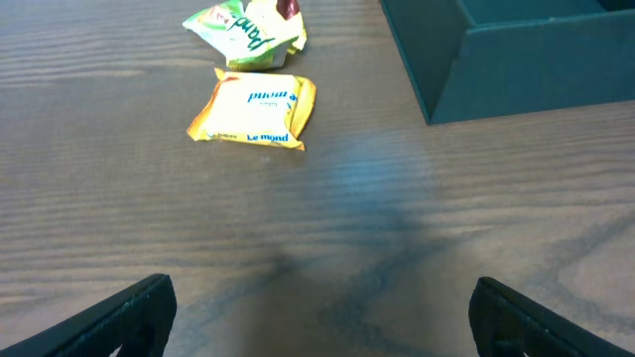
Of the gripper's left or right sides in the wrist camera view, which one has the yellow packet at (256, 110)?
Left.

If each object's y is its pixel distance from the top edge of the image, which is farther from zero, the green packet at (252, 44) or the yellow packet at (256, 110)?
The yellow packet.

